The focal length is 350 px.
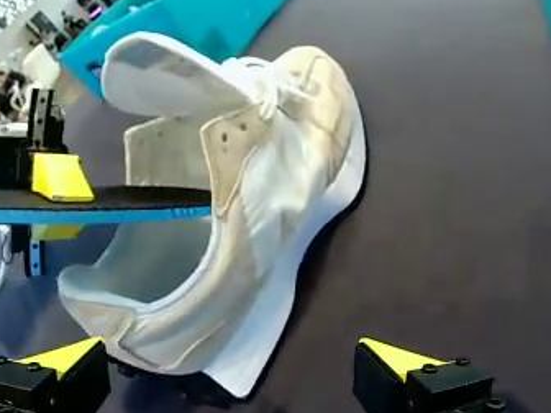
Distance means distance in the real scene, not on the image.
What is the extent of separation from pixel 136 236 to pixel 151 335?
7.0 centimetres

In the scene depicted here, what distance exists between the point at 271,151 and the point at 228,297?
0.081 metres

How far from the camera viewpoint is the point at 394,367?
0.285ft

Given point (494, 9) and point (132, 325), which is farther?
point (494, 9)

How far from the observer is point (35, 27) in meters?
4.665

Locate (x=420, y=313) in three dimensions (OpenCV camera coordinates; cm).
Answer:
(8.5, 6.1, 18.1)

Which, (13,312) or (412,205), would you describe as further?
(13,312)

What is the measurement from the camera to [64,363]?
79mm

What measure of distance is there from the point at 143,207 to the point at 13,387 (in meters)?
0.094

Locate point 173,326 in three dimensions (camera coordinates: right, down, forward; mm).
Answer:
(-46, 55, 145)

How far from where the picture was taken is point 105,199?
0.148 metres

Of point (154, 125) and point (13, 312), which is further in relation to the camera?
point (13, 312)

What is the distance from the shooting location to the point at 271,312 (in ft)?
0.652

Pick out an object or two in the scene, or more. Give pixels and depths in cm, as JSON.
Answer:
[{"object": "shoe", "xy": [243, 186], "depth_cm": 16.8}]

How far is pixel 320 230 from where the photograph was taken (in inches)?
9.51

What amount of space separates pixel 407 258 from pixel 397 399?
0.134m

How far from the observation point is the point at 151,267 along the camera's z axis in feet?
0.599

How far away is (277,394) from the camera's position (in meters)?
0.187
